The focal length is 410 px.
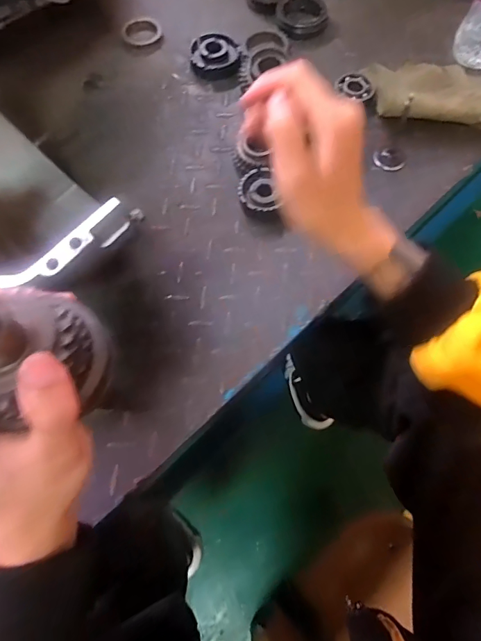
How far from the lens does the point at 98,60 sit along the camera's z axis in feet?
1.765

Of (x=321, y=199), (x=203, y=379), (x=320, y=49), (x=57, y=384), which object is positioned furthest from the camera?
(x=320, y=49)

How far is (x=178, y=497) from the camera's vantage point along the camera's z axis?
36.82 inches

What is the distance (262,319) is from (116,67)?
0.400 m

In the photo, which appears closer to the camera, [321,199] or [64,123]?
[321,199]

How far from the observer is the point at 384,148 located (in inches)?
18.12

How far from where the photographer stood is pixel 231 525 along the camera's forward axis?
0.954m

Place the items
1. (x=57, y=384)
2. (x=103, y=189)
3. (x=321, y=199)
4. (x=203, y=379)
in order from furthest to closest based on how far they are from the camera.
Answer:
(x=103, y=189) → (x=203, y=379) → (x=321, y=199) → (x=57, y=384)

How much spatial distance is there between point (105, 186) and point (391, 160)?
330mm

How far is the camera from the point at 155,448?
381 millimetres

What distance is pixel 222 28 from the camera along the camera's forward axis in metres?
0.540

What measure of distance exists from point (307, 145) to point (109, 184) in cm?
30.0

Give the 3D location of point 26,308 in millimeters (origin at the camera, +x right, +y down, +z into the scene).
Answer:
(-96, -7, 201)

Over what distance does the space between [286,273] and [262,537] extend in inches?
28.96

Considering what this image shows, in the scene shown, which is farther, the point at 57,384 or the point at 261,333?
the point at 261,333

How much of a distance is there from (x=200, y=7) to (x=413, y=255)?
514 mm

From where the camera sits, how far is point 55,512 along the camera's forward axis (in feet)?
0.763

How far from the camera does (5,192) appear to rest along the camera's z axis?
453 millimetres

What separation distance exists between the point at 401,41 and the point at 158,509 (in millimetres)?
756

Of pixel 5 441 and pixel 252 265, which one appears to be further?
pixel 252 265

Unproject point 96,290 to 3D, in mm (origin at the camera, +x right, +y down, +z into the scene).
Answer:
(-138, -32, 420)

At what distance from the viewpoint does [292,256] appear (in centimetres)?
42.9

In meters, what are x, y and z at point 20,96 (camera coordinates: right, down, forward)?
(-0.268, -0.279, 0.513)
